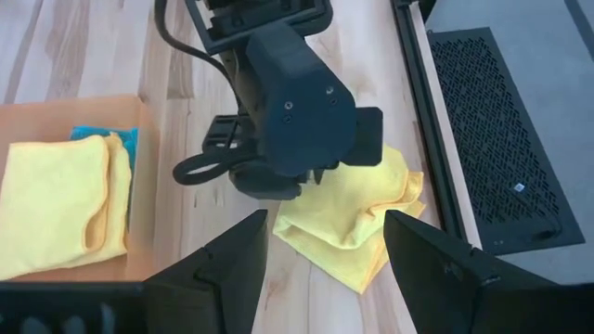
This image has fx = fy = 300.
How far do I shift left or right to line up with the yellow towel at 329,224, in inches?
right by 1.0
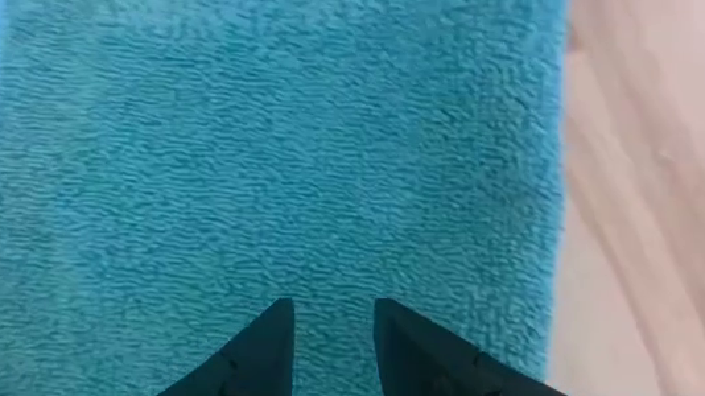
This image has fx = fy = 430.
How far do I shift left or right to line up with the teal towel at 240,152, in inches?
left by 1.0
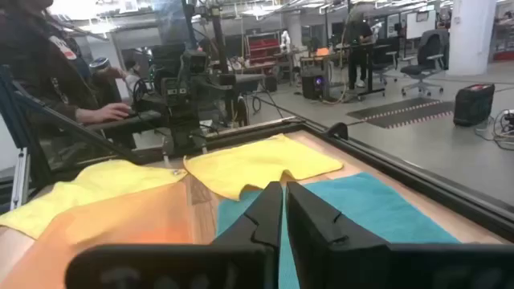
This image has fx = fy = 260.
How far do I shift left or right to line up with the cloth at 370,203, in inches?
right by 6.5
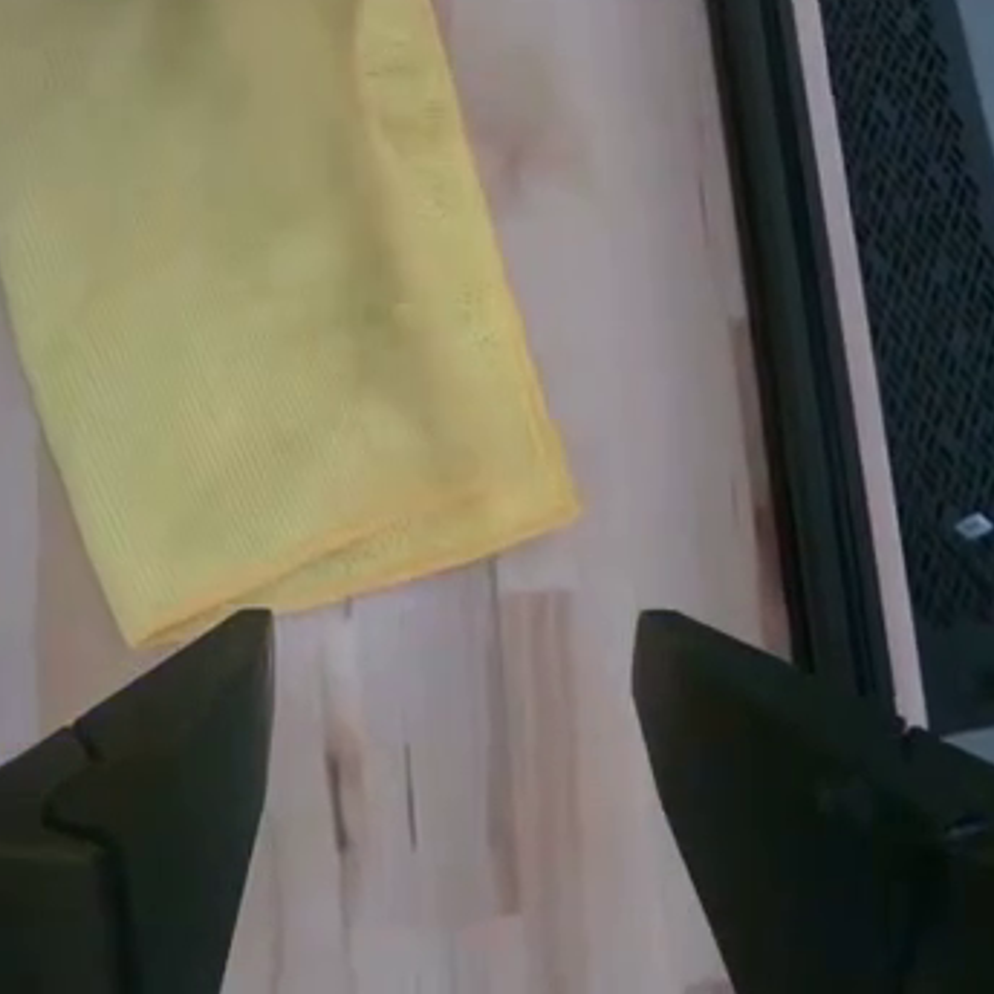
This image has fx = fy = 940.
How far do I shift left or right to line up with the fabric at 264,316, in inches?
left by 1.7
